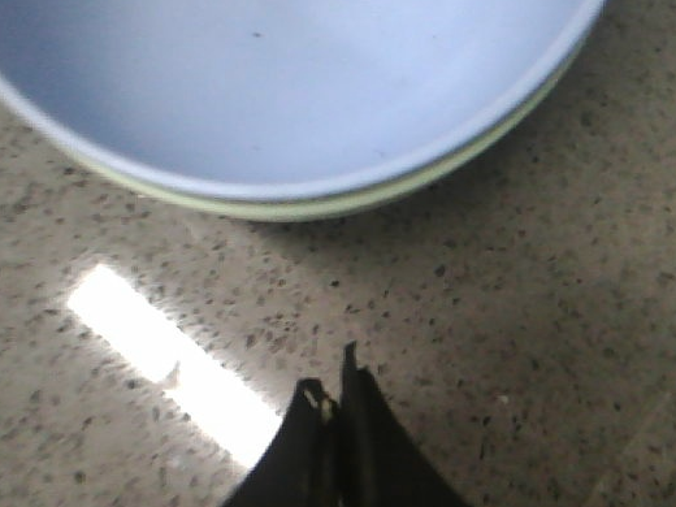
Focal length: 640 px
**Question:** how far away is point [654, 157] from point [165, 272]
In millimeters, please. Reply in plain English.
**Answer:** Going straight from point [165, 272] to point [654, 157] covers 134 mm.

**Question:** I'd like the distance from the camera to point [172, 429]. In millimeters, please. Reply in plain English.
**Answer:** Measured from the camera, point [172, 429] is 165 mm away.

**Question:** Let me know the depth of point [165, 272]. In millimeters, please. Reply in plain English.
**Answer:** The distance from the camera to point [165, 272] is 173 mm.

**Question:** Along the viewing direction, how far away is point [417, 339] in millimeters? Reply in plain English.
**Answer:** The depth at point [417, 339] is 166 mm.

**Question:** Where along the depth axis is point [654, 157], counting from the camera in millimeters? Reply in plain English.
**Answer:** Looking through the camera, point [654, 157] is about 172 mm away.

